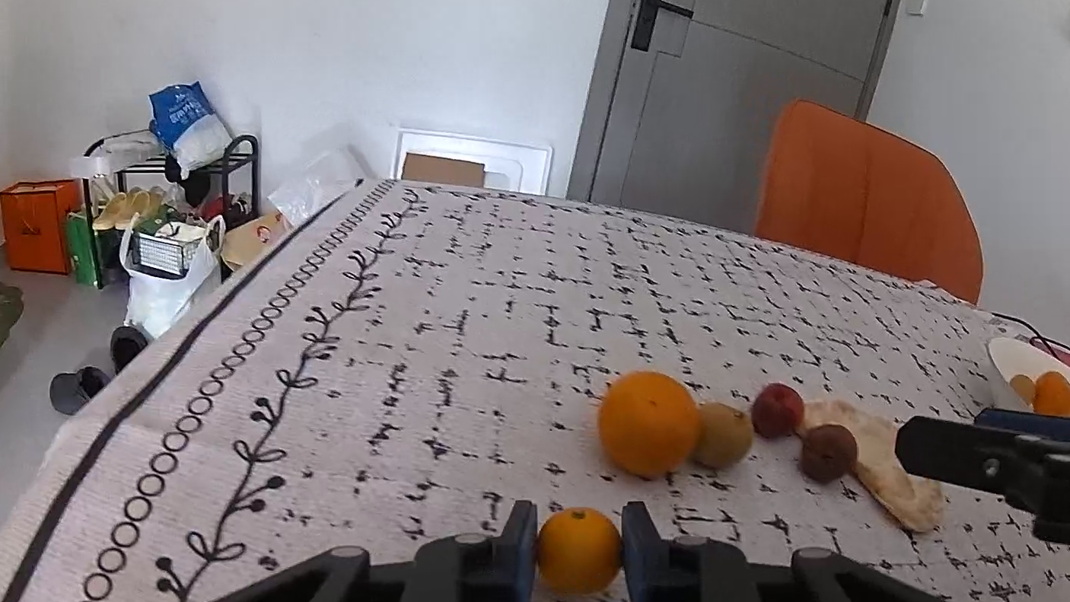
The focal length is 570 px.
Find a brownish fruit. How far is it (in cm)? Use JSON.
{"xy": [725, 437], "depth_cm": 21.9}
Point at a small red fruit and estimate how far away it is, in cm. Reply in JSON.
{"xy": [776, 410], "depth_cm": 24.7}
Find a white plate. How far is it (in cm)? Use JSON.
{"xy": [1013, 358], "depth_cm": 35.5}
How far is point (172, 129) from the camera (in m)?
1.200
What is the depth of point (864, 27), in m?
1.393
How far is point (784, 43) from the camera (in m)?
1.433
